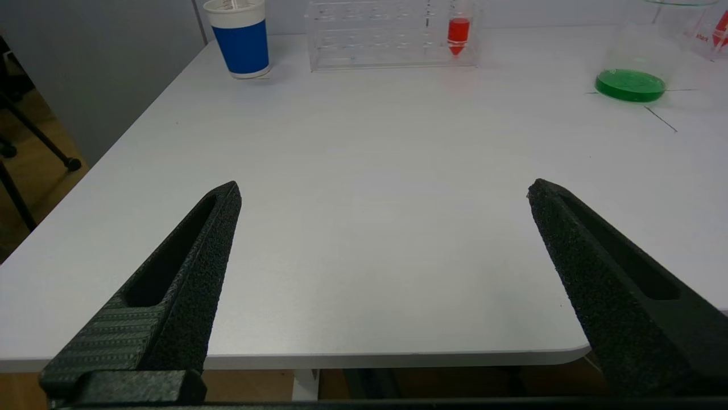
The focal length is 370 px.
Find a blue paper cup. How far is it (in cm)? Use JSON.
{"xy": [241, 39], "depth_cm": 48.0}
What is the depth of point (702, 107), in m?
0.407
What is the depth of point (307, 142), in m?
0.387
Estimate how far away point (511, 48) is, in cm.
57.0
